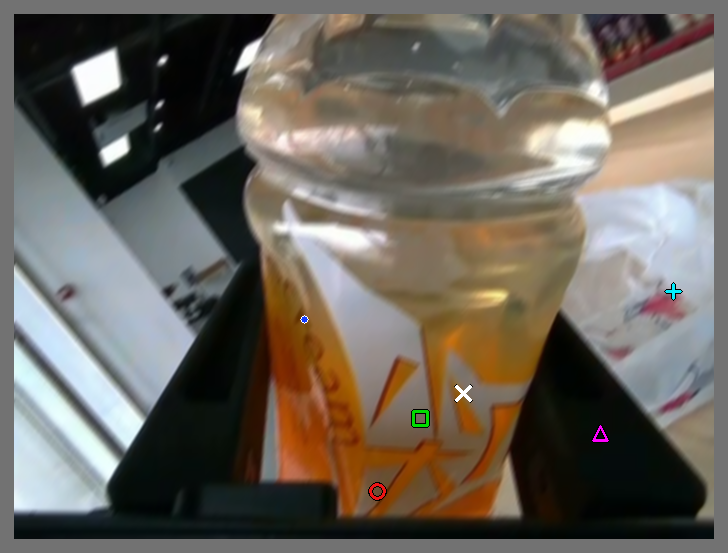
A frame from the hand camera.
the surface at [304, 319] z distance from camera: 8.2 cm.
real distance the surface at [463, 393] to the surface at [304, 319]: 3.0 cm.
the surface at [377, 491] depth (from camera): 9.4 cm.
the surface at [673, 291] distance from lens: 48.6 cm.
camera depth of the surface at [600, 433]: 7.6 cm.
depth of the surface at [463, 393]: 8.3 cm.
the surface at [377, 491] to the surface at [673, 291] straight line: 49.7 cm.
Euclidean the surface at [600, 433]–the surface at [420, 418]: 2.9 cm.
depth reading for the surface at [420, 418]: 8.5 cm.
